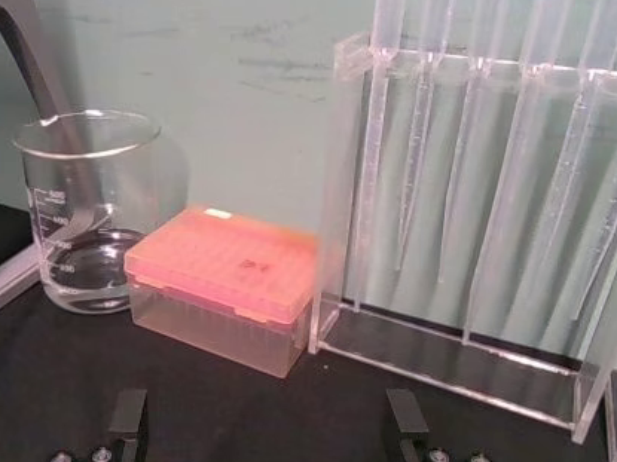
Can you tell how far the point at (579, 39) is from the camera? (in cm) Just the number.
30
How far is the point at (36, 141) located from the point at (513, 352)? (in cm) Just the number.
33
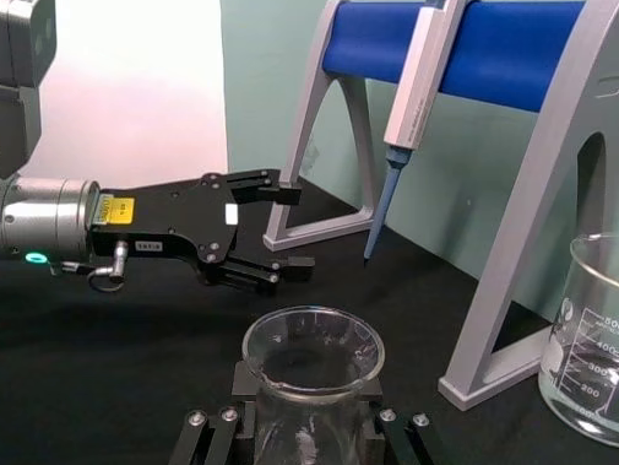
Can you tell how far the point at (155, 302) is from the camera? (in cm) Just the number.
45
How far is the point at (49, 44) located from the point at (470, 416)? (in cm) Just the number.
35
